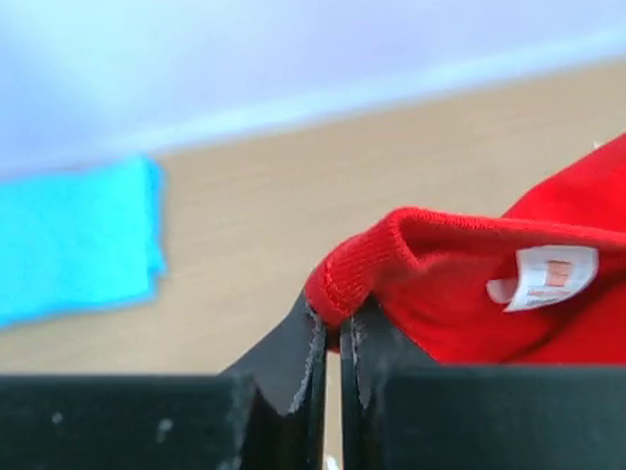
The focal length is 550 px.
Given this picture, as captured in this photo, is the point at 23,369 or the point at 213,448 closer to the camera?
the point at 213,448

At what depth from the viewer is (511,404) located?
0.033 metres

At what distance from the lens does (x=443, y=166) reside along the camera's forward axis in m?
0.744

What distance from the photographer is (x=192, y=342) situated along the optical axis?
0.631m

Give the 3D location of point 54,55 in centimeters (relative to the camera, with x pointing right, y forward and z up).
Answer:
(-31.8, 69.1, 22.1)

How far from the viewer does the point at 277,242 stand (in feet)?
2.292

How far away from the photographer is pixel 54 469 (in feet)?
0.105

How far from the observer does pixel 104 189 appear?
2.457ft

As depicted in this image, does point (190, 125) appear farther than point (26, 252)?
Yes

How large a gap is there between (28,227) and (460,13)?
2.114 feet

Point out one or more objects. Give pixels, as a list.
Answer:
- neck label (546, 276)

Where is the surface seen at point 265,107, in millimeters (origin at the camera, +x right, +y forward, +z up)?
(-70, 817, 188)

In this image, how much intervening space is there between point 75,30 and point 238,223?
0.992ft

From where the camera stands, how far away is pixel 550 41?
82.2 centimetres

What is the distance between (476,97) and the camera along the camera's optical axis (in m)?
0.817

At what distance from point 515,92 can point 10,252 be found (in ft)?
2.402

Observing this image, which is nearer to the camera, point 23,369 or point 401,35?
point 23,369

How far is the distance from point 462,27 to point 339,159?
0.860 feet
